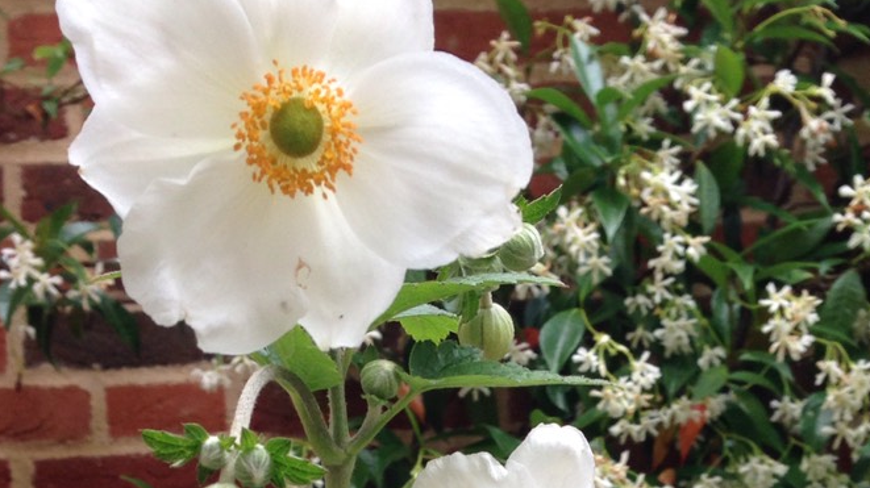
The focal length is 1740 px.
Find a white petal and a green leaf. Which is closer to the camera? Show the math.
White petal: at (248, 263), depth: about 27.8 cm
Green leaf: at (475, 370), depth: about 31.1 cm
Depths: 27.8 < 31.1
Closer to the camera: white petal
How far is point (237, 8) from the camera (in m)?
0.277
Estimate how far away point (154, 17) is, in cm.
27.3
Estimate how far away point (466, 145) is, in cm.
27.9
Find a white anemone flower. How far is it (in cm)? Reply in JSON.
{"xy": [282, 115], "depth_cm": 28.4}
